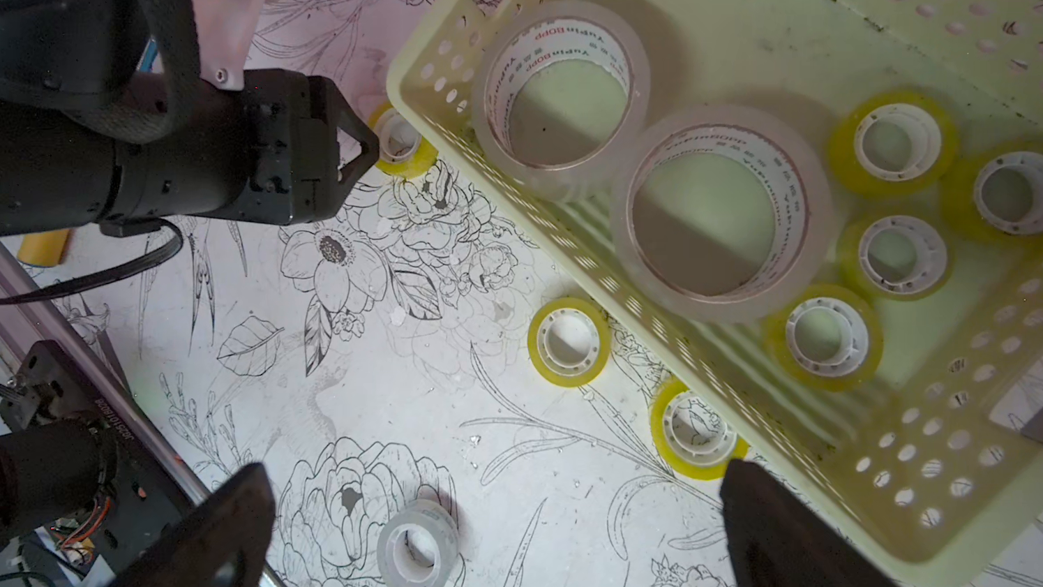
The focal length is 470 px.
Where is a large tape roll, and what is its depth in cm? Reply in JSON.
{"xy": [569, 30], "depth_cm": 26.6}
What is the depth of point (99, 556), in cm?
35.3
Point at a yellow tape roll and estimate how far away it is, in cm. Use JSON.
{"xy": [904, 112], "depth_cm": 23.4}
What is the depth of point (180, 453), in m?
0.346
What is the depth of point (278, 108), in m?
0.198
